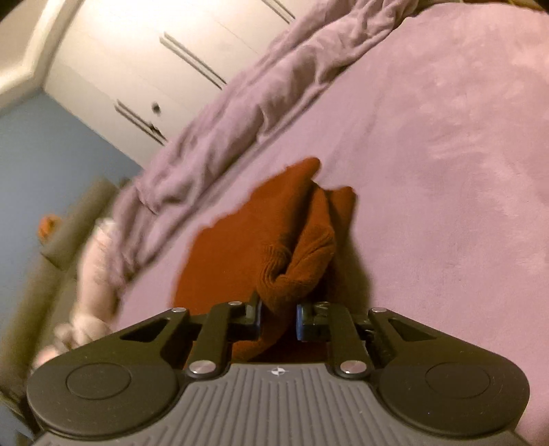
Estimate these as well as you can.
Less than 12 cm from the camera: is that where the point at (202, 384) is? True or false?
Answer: true
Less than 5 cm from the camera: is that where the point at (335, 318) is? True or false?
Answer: false
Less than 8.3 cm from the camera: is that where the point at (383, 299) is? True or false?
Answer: false
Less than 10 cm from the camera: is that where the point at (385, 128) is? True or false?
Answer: false
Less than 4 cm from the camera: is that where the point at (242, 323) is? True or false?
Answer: false
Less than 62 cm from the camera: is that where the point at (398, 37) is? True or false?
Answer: true
